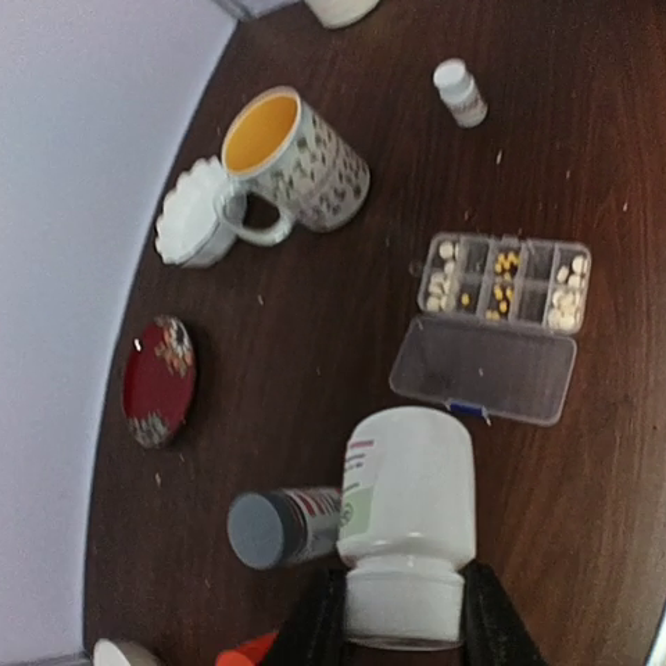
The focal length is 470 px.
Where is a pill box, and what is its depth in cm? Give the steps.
Location: (487, 353)
Edge pixels: (473, 412), (511, 237)
Span in pixels = √((511 − 473)² + (412 − 237)²) = 179 px
Actual span ≈ 13.5 cm
Depth = focal length × actual span / span in pixels = 470 × 13.5 / 179 = 35.4 cm
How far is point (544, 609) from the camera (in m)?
0.284
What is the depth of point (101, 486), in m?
0.556
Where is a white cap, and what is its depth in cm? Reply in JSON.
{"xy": [398, 609], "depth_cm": 7.5}
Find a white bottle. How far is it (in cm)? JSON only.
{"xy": [407, 537], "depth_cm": 8.3}
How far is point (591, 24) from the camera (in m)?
0.360
